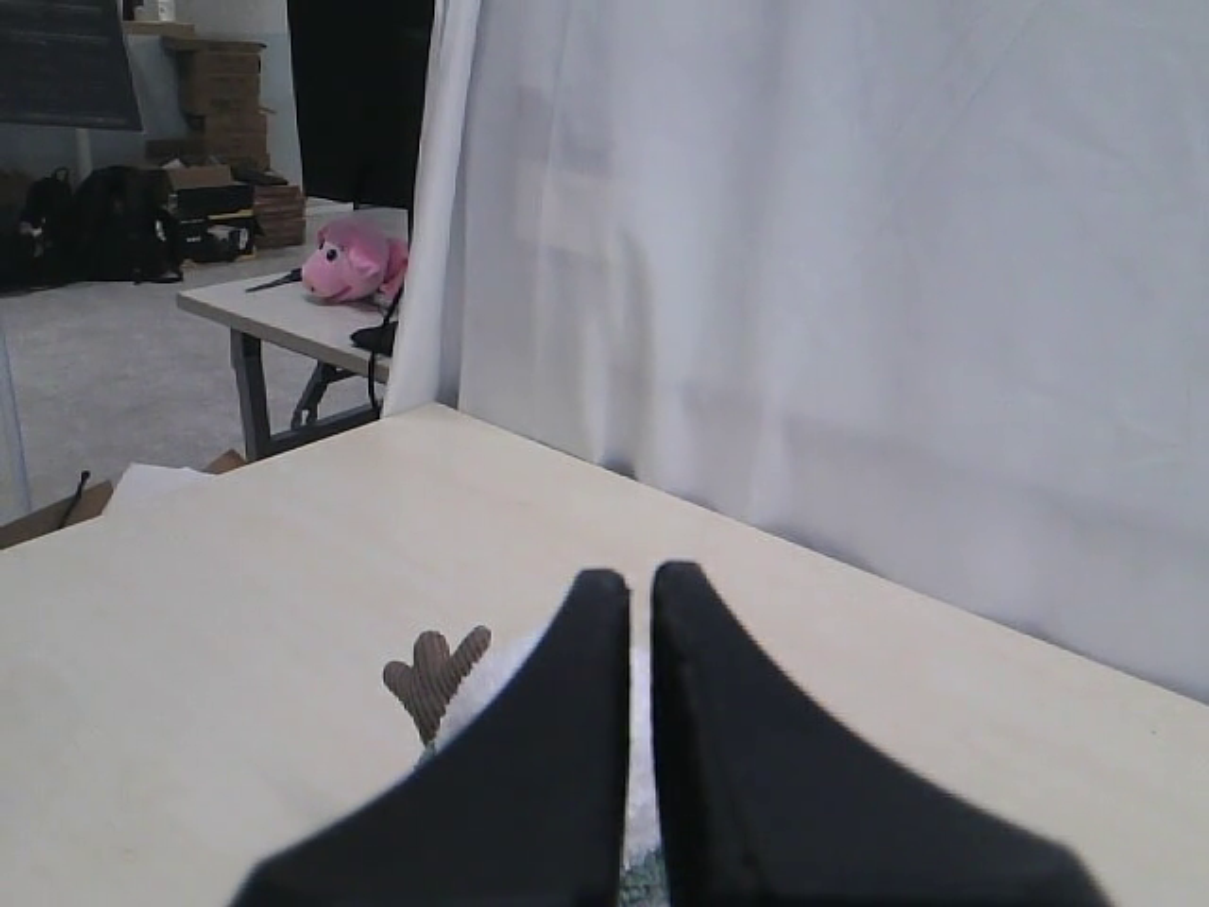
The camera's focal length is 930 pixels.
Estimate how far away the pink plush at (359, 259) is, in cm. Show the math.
True size: about 11.2 cm
Opposite edges: (340, 301), (375, 227)
Size in pixels = sqrt((375 - 340)^2 + (301 - 227)^2) = 82 px
Distance from the camera = focal length * true size / size in pixels = 930 * 11.2 / 82 = 127.0 cm
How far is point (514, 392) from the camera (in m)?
0.979
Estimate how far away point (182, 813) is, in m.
0.518
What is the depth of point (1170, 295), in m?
0.634
